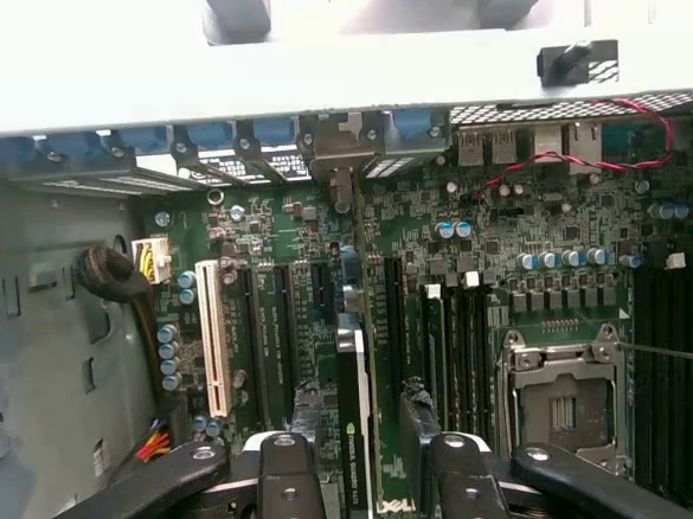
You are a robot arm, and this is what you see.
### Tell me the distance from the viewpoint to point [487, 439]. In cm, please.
approx. 27.2 centimeters

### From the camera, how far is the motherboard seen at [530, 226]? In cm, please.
approx. 26.5 centimeters

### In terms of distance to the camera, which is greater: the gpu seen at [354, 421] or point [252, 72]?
the gpu seen at [354, 421]

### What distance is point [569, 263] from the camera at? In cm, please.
approx. 26.1 centimeters

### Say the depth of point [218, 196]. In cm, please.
approx. 25.8 centimeters

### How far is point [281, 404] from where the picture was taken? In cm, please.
approx. 26.9 centimeters

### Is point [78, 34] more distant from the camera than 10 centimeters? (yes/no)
yes

